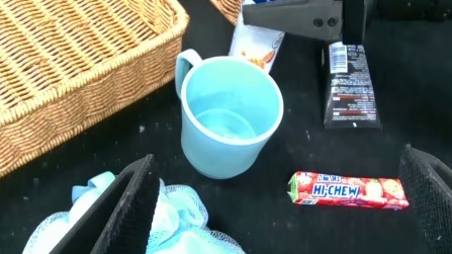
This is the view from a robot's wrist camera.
Can you estimate how wide the teal mug near x=229, y=92 actually is in millimetres?
76
depth from camera for the red Hi-Chew stick near x=321, y=189
In millimetres, please.
321
